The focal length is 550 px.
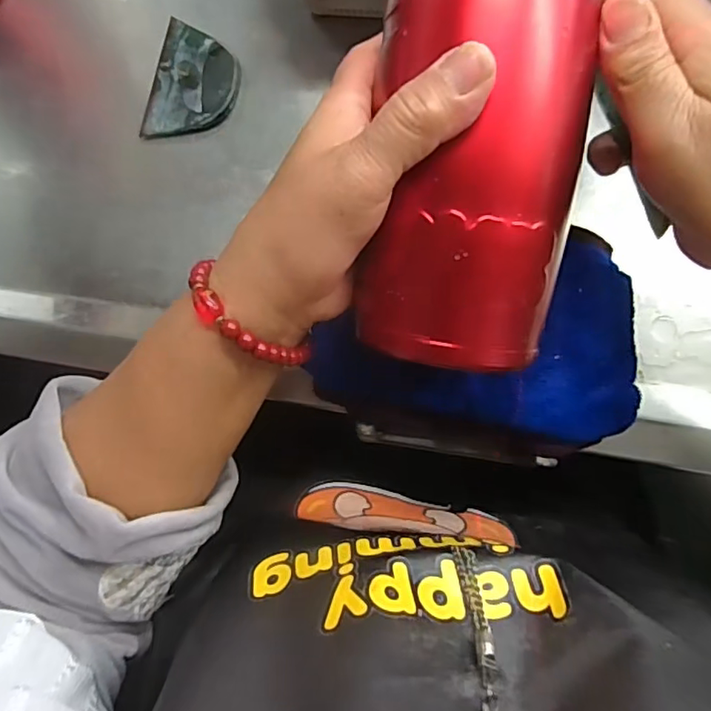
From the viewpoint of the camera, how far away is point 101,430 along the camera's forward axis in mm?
234

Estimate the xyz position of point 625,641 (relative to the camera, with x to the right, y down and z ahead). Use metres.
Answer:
(0.084, 0.088, 0.187)

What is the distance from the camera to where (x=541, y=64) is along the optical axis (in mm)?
201

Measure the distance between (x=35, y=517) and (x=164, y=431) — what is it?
6.1cm

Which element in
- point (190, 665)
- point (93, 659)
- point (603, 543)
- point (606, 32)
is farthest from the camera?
point (603, 543)

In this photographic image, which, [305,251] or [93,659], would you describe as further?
[93,659]

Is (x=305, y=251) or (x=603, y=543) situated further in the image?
(x=603, y=543)

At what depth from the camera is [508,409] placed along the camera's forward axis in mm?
277

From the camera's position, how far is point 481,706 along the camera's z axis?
189 millimetres

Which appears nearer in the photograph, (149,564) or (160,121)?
(149,564)

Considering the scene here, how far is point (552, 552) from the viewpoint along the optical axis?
1.007ft

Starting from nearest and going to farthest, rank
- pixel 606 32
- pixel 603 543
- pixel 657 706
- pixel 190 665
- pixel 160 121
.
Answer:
pixel 657 706, pixel 606 32, pixel 190 665, pixel 603 543, pixel 160 121

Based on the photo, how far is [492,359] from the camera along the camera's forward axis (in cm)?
22.4

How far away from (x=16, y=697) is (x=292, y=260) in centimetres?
18.8

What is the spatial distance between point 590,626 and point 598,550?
11.8cm

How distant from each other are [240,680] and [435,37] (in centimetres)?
24.5

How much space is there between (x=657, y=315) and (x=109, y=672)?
33.9 cm

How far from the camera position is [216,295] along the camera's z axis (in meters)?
0.205

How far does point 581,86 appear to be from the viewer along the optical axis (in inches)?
8.11

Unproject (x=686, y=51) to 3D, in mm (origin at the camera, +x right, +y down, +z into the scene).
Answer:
(117, -109, 193)

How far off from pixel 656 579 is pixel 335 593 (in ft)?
0.525

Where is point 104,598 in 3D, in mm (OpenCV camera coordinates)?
(-110, 103, 245)

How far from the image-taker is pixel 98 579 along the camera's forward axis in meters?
0.240
